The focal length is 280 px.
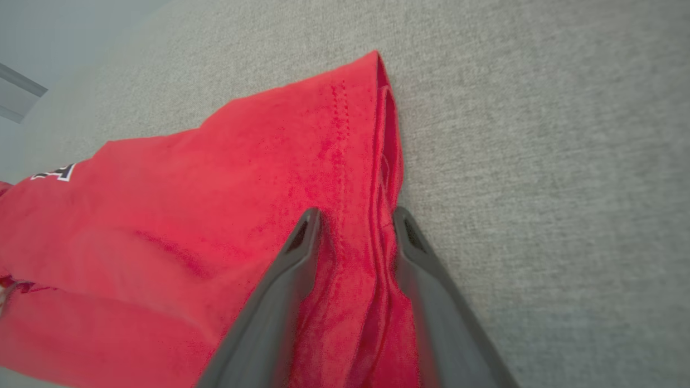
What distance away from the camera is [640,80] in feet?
0.264

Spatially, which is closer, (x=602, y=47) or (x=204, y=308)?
(x=602, y=47)

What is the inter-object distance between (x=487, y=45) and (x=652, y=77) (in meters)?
0.052

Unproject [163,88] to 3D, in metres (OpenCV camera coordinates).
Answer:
(-0.132, -0.077, 0.198)

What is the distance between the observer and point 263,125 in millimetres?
123

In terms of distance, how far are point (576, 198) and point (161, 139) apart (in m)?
0.198

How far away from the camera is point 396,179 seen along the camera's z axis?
10.1 cm

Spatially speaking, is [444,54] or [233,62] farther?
[233,62]

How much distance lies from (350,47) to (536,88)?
0.082m

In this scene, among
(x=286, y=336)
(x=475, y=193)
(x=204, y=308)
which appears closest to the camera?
(x=286, y=336)

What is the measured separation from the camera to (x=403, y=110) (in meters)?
0.110

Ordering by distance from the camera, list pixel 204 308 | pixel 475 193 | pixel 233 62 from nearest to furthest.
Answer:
pixel 475 193 → pixel 204 308 → pixel 233 62

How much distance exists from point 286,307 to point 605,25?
0.137m

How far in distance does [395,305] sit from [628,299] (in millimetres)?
62

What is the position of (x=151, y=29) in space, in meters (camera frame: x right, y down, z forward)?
(-0.194, -0.166, 0.269)

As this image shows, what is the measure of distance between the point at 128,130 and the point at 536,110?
0.811 feet

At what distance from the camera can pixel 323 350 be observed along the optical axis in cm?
9.2

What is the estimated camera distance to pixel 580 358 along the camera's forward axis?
0.228 ft

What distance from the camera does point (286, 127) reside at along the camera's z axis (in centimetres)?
11.8

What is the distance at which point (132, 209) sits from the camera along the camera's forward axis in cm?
15.1

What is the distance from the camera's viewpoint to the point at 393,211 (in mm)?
99

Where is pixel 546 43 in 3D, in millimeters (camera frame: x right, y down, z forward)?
(72, -54, 95)

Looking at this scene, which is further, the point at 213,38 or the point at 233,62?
the point at 213,38
